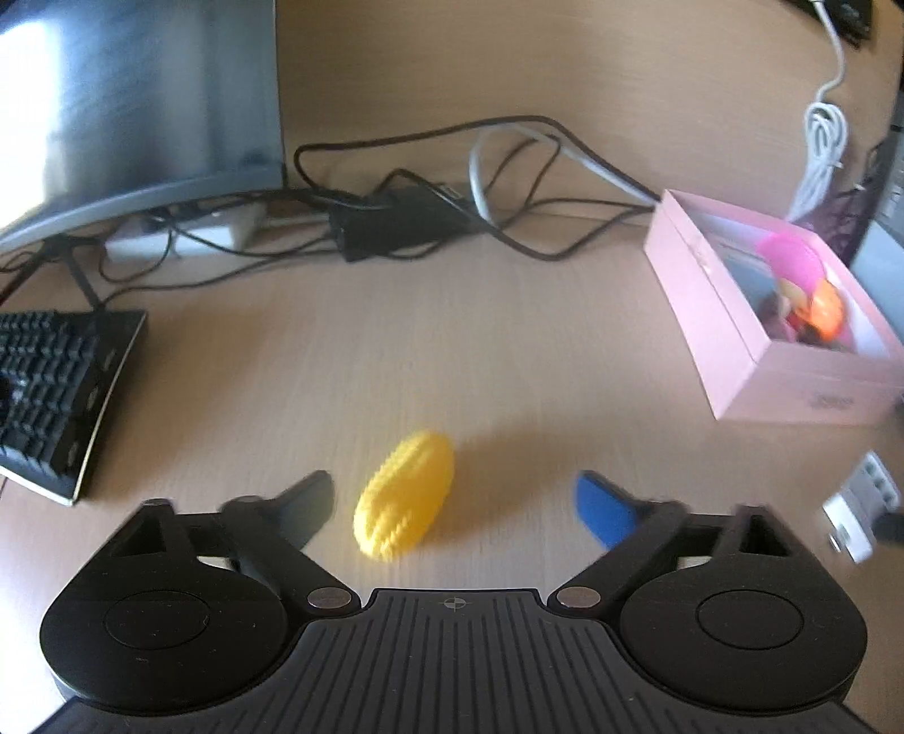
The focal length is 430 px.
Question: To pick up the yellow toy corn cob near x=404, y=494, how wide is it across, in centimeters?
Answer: 3.4 cm

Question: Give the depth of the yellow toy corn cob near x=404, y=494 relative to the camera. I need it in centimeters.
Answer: 17.4 cm

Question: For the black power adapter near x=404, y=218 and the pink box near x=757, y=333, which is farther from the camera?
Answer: the black power adapter

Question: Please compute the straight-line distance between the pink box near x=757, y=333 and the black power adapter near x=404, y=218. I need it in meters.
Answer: 0.268 m

